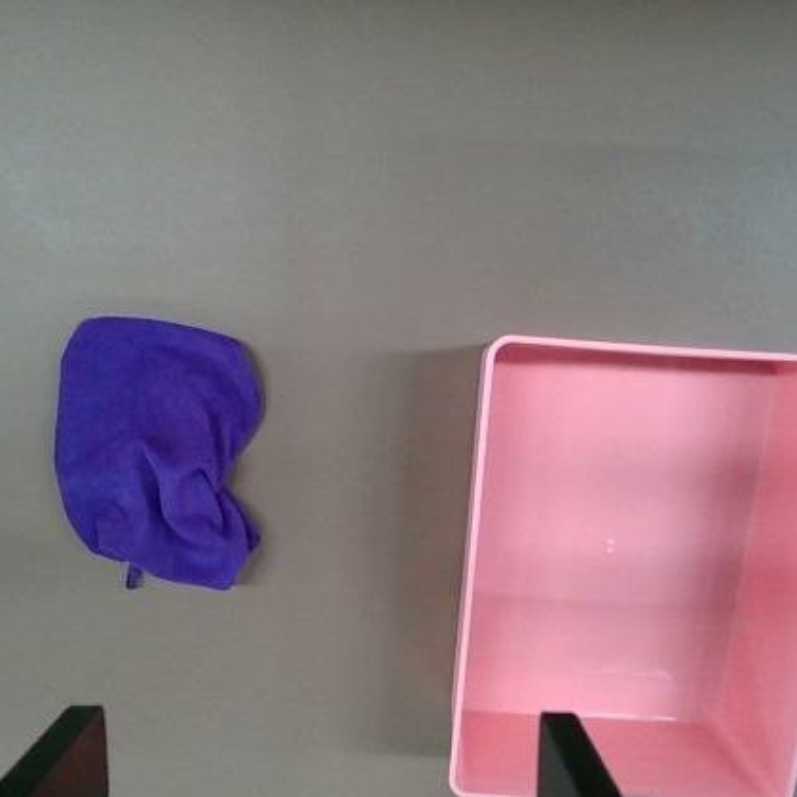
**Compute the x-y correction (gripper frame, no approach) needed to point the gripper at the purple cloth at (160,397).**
5.8 inches left, 2.4 inches up

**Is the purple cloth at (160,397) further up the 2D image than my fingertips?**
yes

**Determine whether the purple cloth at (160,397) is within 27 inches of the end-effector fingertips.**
yes

